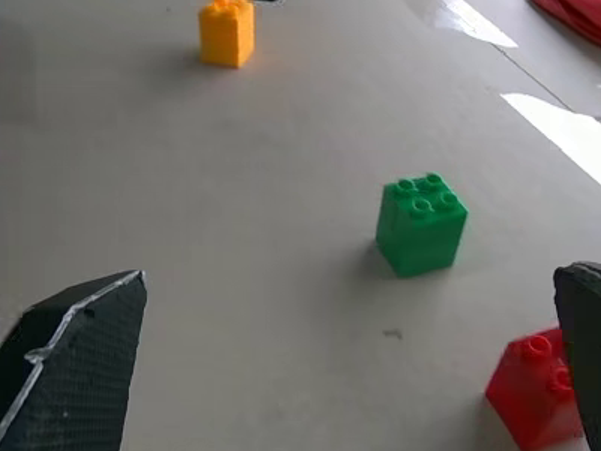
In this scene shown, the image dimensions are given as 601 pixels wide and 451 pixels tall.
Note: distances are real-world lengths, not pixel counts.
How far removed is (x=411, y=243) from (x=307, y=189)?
79mm

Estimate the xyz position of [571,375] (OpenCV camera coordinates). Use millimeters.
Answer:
(43, 24, 92)

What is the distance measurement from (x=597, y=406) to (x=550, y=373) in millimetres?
135

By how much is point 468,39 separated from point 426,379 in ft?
1.11

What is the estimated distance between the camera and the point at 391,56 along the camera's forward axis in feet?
1.50

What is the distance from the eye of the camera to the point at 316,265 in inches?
11.38

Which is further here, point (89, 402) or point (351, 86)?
point (351, 86)

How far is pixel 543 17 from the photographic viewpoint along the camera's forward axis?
21.06 inches

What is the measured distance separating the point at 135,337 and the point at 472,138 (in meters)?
0.33

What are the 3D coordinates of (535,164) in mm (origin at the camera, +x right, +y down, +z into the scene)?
(145, -38, 362)

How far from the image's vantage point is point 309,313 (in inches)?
10.52

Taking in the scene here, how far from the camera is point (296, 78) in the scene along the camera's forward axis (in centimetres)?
42.1

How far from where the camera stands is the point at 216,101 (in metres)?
0.40

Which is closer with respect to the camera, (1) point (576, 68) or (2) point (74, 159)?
(2) point (74, 159)

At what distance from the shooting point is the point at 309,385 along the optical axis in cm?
24.0

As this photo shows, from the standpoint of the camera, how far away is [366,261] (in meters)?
0.29

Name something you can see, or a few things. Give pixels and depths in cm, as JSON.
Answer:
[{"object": "red cube", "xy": [537, 390], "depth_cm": 21.0}, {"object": "yellow cube", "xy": [227, 29], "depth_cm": 42.1}]

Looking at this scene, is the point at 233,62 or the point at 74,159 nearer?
the point at 74,159
